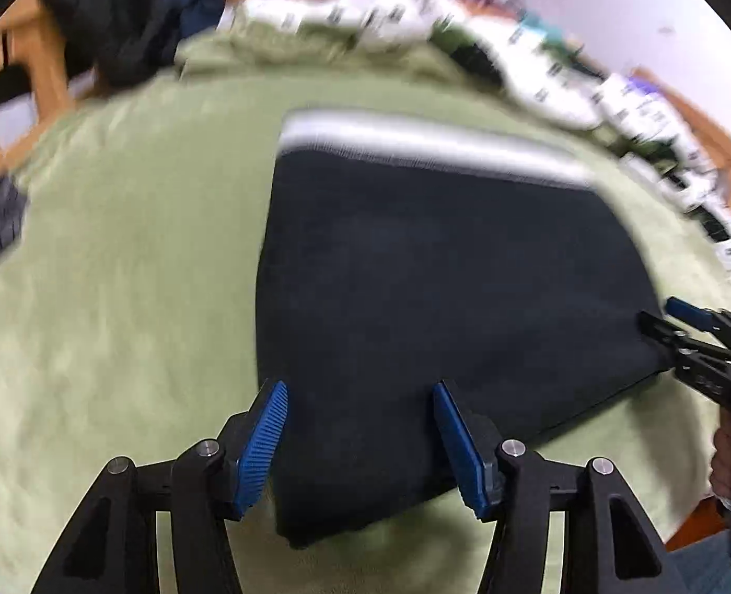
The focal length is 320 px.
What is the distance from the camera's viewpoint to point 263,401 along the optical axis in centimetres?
10.0

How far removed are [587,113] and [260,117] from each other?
2.470 ft

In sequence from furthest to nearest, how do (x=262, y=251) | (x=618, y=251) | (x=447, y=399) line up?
(x=618, y=251) → (x=262, y=251) → (x=447, y=399)

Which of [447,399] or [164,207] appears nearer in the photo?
[447,399]

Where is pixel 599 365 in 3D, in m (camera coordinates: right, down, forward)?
(0.141, 0.040, 0.153)

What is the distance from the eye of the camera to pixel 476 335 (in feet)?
0.512

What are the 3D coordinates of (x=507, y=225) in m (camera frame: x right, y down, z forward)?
(0.101, -0.051, 0.210)

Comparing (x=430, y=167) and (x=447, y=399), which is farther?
(x=430, y=167)

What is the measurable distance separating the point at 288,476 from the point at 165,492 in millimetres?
59

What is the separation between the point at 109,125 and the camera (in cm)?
35.7

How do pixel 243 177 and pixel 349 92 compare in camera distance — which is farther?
pixel 349 92

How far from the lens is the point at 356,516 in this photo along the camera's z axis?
0.109 meters

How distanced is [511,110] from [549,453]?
29.41 inches

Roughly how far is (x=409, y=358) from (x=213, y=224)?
179 millimetres

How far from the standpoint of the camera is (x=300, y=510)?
106 millimetres

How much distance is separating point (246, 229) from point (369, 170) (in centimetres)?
10.0

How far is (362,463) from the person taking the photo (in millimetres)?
114

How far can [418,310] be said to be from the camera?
16.1cm

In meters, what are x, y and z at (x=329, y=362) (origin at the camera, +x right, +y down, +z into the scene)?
(-0.016, 0.029, 0.140)

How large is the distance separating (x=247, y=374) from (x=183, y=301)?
68 millimetres

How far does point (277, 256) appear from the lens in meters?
0.175

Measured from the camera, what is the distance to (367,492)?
4.32 inches

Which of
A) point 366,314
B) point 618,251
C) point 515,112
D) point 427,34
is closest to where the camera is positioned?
point 366,314
